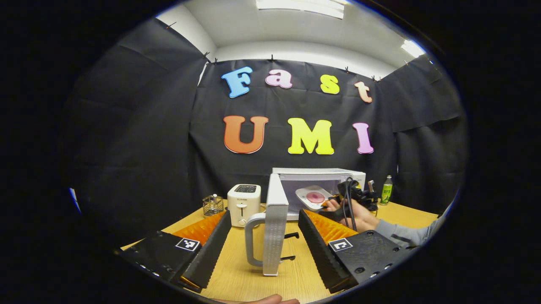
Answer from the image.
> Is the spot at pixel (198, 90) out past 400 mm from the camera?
yep
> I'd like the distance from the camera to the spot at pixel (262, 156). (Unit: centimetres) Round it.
88 cm
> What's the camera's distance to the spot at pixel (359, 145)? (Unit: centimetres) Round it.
88 cm
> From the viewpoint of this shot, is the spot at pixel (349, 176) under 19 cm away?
nope
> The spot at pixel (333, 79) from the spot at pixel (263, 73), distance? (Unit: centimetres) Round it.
64 cm
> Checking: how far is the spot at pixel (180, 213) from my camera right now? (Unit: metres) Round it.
0.68 m
